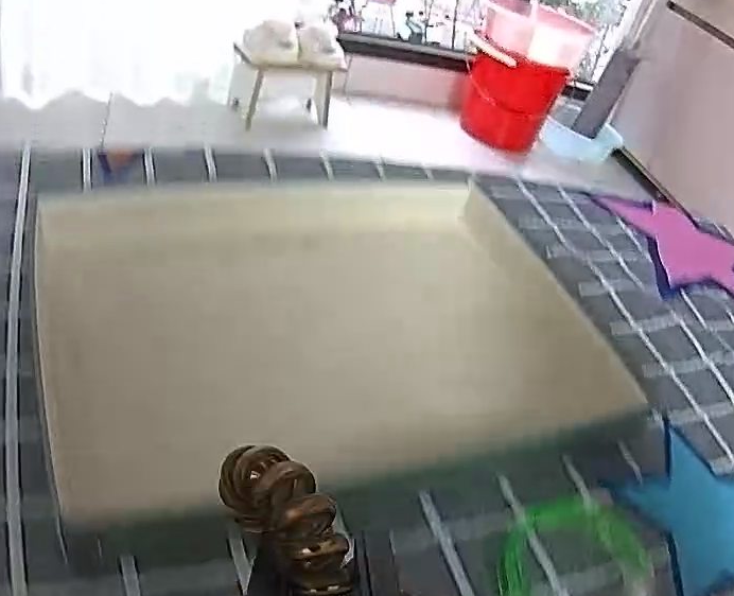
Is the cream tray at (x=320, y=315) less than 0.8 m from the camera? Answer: Yes.
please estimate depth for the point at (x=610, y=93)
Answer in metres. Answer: 2.1 m.
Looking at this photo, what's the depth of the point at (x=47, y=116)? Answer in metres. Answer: 1.6 m.
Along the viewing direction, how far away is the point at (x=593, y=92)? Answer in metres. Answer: 2.1 m.
